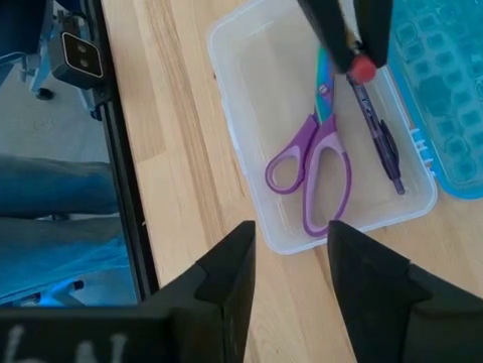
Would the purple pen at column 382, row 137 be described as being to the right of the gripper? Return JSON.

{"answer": true}

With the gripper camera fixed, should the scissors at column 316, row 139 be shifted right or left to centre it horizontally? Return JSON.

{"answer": "left"}

